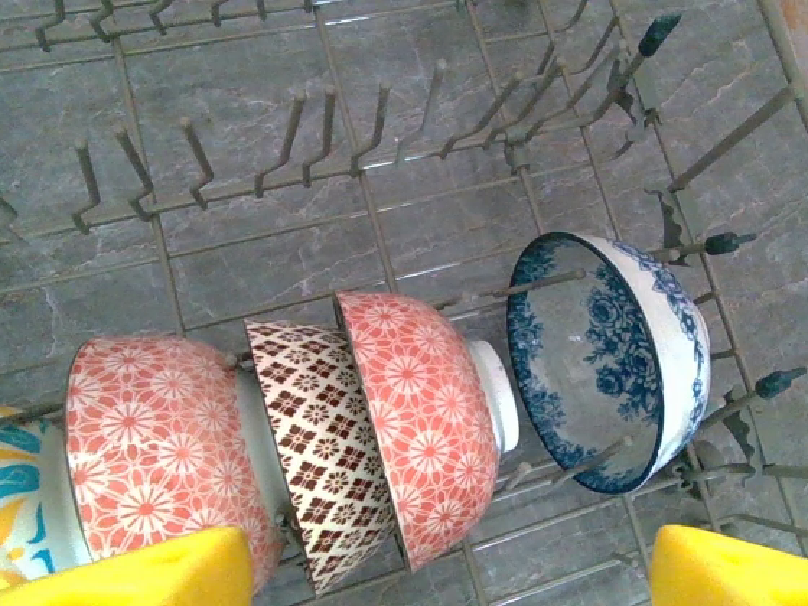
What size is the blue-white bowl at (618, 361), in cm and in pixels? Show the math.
Real size ≈ 10.8 cm
Edges: (608, 240), (608, 494)
Size in pixels = 494 − 240 = 254 px
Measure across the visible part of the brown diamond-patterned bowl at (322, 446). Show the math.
Real size ≈ 9.5 cm
Edges: (295, 325), (357, 566)
Size in pixels = √((357 − 295)² + (566 − 325)²) = 249 px
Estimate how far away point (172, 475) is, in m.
0.167
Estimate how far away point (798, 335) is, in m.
0.368
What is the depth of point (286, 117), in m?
0.345
